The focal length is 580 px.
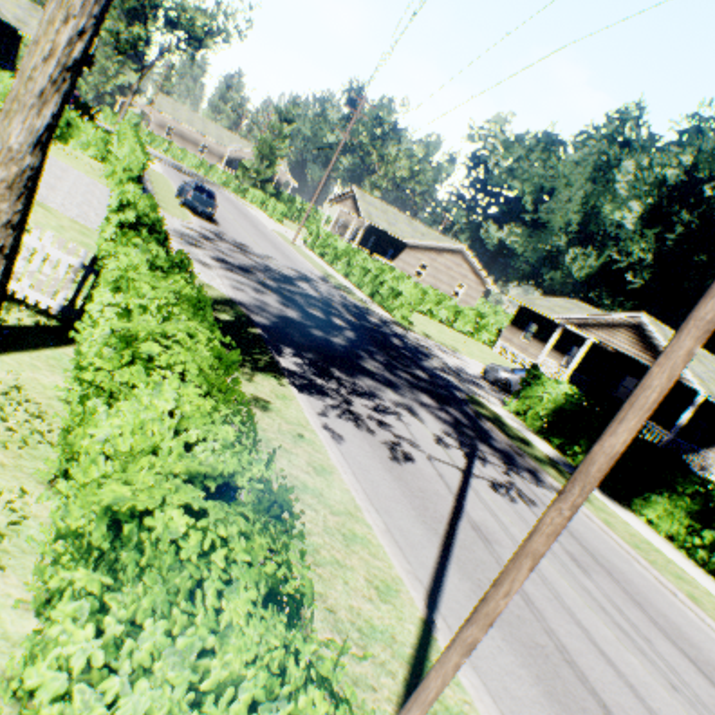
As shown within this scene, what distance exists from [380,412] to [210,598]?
1215 centimetres

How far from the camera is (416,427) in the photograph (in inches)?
604

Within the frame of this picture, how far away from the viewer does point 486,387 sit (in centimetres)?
2846

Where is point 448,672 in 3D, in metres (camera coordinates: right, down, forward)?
(0.77, 2.74, 5.03)

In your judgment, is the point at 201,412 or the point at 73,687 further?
the point at 201,412

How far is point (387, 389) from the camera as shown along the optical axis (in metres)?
17.6

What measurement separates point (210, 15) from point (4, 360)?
52098mm

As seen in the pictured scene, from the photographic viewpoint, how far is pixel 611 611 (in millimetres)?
10742

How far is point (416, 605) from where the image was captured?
7.23m

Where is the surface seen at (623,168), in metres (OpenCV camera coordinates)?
(34.79, -24.83, 81.80)

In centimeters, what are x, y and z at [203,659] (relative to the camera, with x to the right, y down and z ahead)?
(-64, 125, 229)

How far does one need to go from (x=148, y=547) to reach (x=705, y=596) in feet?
51.3

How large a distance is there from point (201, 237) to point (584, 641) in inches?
876

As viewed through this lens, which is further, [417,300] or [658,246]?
[658,246]

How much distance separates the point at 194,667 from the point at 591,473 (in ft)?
11.2

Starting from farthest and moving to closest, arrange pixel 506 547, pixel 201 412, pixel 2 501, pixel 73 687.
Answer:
pixel 506 547 > pixel 2 501 > pixel 201 412 > pixel 73 687

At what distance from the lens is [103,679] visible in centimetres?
213

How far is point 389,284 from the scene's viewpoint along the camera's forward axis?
36.5 m

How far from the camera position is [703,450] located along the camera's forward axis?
3120cm

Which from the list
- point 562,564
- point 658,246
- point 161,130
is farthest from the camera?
point 161,130

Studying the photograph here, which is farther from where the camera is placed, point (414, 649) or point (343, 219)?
point (343, 219)

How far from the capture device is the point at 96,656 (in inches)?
80.4

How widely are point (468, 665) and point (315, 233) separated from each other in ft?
151
